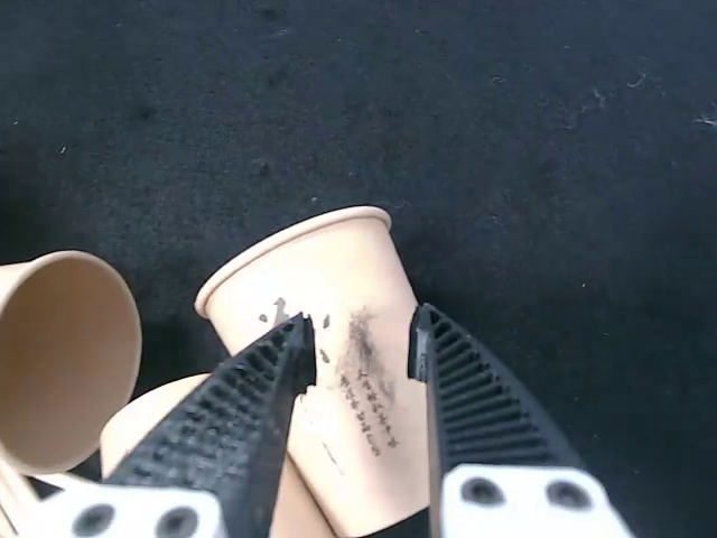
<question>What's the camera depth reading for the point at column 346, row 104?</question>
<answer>24.1 centimetres.</answer>
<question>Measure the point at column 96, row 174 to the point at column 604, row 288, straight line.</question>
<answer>23.0 centimetres.</answer>
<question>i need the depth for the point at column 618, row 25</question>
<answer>24.1 centimetres.</answer>
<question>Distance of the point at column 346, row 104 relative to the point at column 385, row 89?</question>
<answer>2.0 centimetres.</answer>
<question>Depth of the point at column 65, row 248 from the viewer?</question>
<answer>23.1 centimetres.</answer>
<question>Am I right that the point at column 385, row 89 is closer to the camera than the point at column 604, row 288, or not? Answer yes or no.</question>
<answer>No.</answer>
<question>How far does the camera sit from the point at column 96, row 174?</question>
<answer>24.1 centimetres.</answer>
